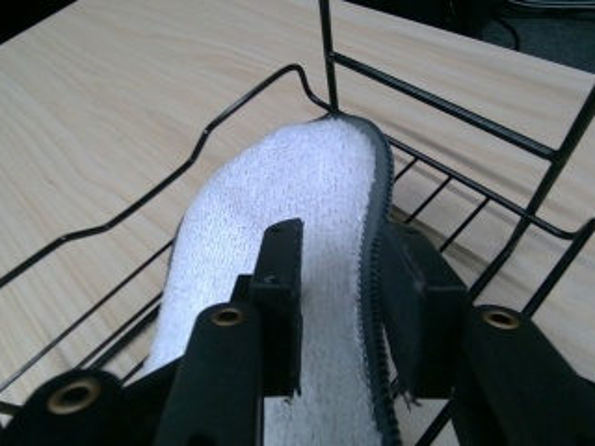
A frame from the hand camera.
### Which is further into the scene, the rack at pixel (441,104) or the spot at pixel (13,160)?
The spot at pixel (13,160)

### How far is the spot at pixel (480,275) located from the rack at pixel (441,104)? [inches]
3.0 in

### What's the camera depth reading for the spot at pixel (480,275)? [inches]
7.0 in

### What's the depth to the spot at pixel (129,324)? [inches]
7.7 in

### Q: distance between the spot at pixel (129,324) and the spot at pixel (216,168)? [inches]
3.9 in

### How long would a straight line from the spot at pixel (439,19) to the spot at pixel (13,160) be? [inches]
49.2 in

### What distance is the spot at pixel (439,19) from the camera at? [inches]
47.4 in

